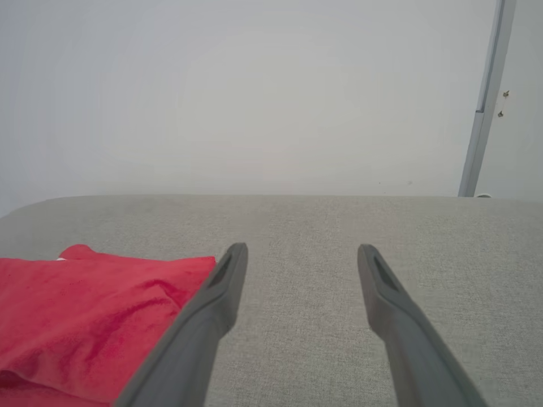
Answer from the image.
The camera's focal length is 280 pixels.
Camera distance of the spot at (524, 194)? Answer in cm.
58.0cm
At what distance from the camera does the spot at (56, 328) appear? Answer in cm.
21.1cm
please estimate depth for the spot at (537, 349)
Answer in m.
0.189m
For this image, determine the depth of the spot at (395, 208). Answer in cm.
38.0cm
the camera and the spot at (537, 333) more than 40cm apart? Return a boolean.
false
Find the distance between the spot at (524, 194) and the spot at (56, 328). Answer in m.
0.831m
